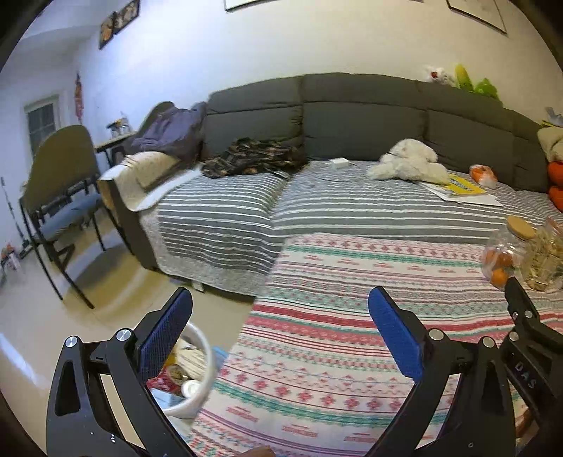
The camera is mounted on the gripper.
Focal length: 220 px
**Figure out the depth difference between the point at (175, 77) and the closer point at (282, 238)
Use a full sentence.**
Seen from the camera, the point at (175, 77) lies further off than the point at (282, 238) by about 0.606 meters.

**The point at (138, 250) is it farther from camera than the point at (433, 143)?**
Yes.

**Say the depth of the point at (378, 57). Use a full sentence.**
From the lens, the point at (378, 57) is about 0.776 meters away.

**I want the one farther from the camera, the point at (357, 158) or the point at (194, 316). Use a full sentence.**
Between the point at (357, 158) and the point at (194, 316), the one lying at greater depth is the point at (357, 158).

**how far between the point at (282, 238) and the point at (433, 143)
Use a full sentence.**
The distance separating the point at (282, 238) and the point at (433, 143) is roughly 0.810 meters.

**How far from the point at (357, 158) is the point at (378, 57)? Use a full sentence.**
The straight-line distance between the point at (378, 57) and the point at (357, 158) is 0.633 meters.

